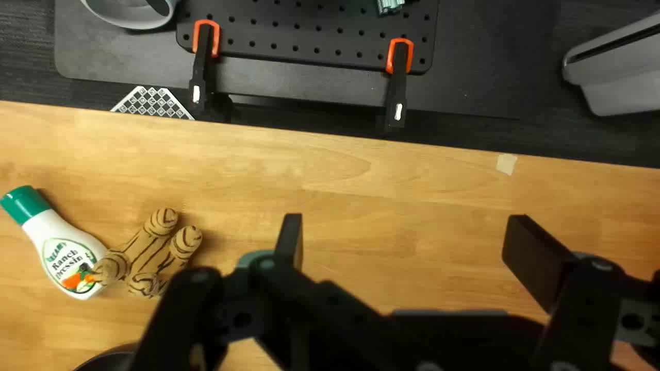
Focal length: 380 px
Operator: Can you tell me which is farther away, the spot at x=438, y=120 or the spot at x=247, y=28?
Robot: The spot at x=438, y=120 is farther.
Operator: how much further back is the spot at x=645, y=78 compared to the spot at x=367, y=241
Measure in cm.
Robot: Approximately 52.4 cm.
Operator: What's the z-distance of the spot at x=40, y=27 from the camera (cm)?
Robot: Maybe 129.1 cm.
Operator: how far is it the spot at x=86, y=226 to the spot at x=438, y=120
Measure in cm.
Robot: My estimate is 109.0 cm.
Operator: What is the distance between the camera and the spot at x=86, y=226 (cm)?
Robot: Around 46.6 cm.
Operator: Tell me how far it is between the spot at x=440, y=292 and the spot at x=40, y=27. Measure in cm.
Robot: Approximately 154.5 cm.
